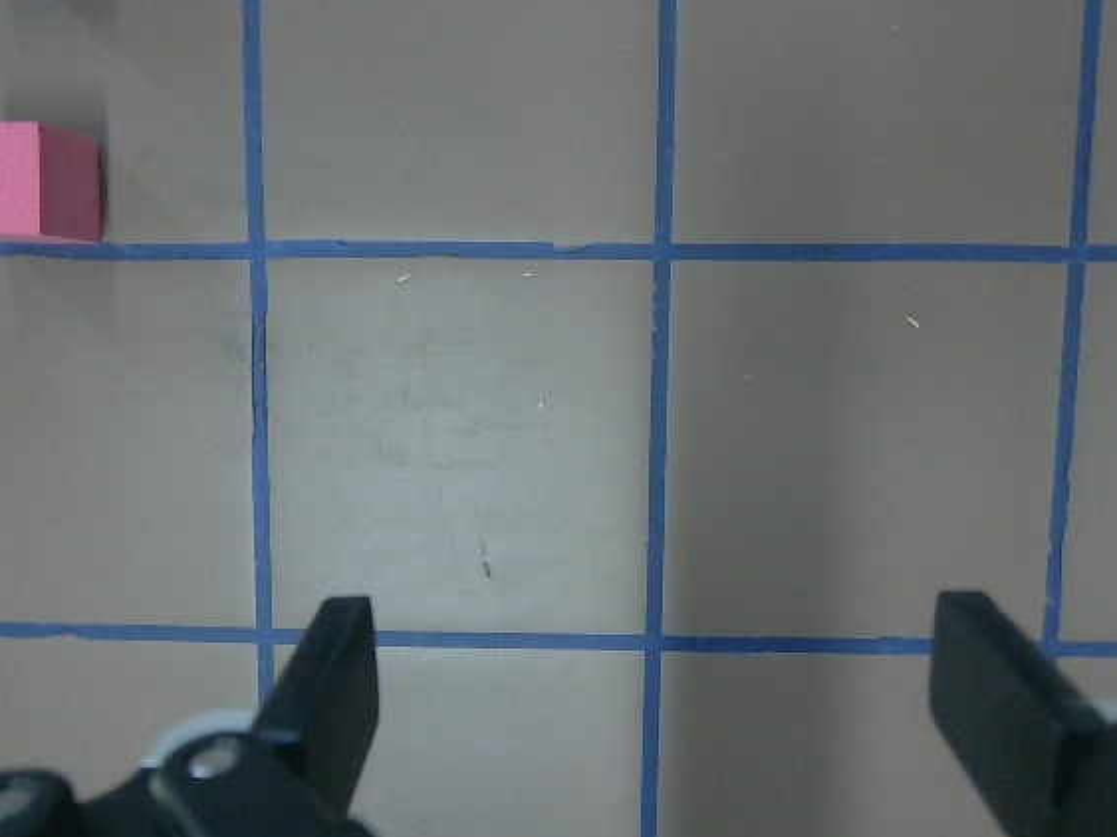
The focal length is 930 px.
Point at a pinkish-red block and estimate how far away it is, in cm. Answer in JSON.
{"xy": [16, 179], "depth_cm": 48.5}
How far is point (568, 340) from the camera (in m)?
0.547
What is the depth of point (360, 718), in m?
0.135
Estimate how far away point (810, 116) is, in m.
0.530
